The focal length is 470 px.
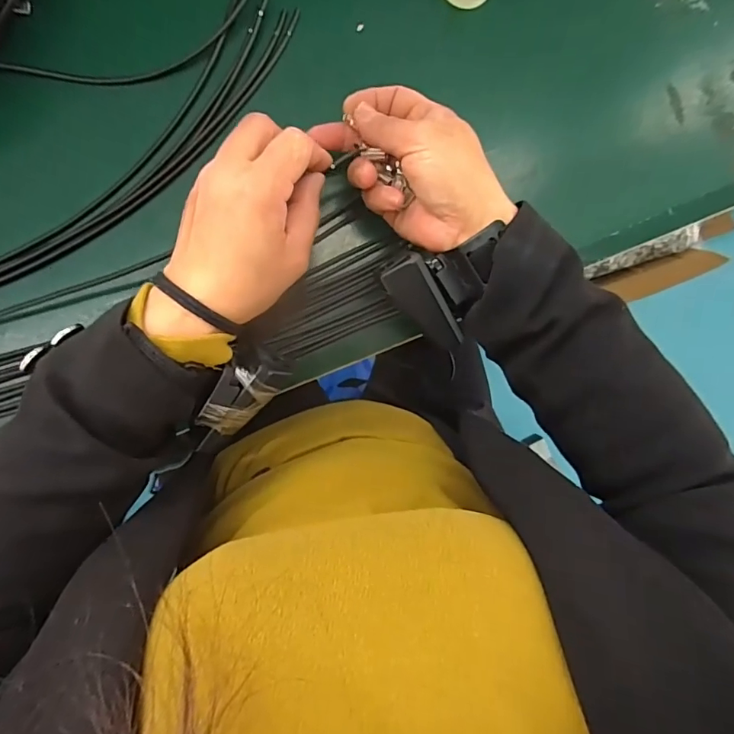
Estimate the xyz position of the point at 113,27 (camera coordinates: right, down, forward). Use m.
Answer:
(-0.207, -0.277, 0.379)

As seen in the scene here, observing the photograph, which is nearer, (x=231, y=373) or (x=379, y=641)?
(x=379, y=641)

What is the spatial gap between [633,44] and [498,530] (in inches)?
19.72

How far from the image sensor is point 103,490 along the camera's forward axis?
25.1 centimetres

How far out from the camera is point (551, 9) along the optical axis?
0.480 m

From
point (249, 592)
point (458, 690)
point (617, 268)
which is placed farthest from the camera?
point (617, 268)

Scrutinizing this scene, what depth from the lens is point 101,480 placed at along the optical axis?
247mm

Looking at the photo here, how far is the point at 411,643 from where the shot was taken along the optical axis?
6.52 inches

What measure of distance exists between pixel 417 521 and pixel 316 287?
202mm

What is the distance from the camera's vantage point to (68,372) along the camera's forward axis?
0.232 metres

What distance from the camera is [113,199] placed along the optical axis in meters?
0.334

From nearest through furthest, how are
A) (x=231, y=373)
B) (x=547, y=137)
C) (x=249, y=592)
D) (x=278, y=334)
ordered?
1. (x=249, y=592)
2. (x=231, y=373)
3. (x=278, y=334)
4. (x=547, y=137)

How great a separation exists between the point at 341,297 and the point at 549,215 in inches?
13.51

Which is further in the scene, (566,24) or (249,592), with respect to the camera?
(566,24)

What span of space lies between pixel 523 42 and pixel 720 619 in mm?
554

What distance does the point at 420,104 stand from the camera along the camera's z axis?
0.969 ft

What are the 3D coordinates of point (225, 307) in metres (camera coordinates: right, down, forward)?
(-0.074, -0.031, 0.247)

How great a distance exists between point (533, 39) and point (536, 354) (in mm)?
416

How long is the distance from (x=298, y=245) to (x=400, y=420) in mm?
193

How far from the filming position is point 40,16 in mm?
329

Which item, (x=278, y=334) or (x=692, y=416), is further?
(x=278, y=334)

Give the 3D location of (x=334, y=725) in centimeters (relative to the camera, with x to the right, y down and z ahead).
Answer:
(-1.0, 11.4, 15.4)

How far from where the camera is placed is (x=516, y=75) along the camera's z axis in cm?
52.7
